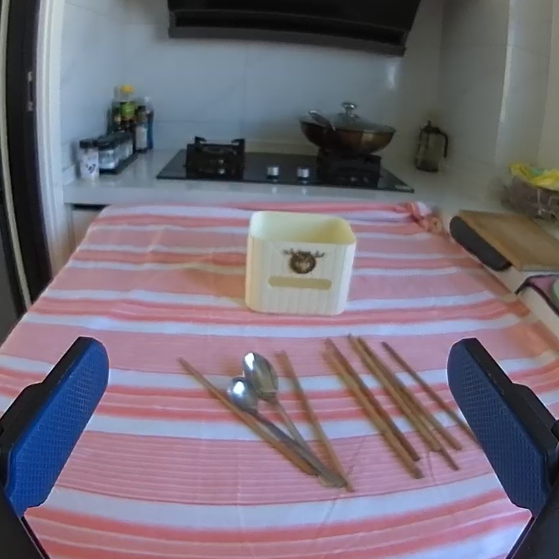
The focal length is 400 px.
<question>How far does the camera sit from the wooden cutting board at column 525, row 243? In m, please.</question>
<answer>0.761m.</answer>
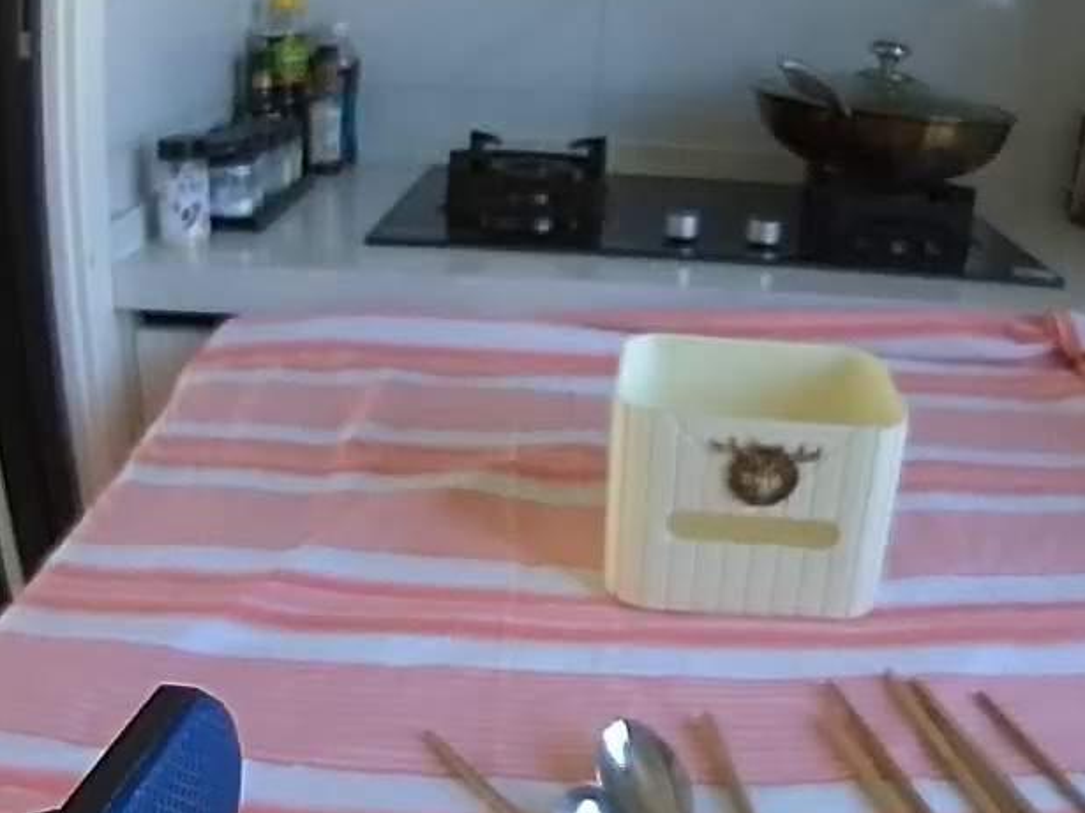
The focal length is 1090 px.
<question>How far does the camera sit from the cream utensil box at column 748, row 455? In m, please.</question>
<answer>0.574m.</answer>
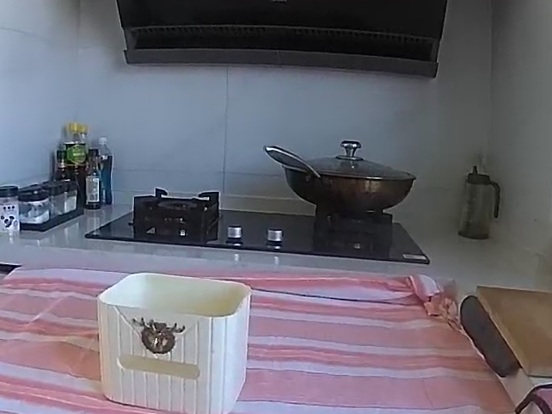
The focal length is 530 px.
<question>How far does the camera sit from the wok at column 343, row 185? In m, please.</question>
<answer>1.110m.</answer>
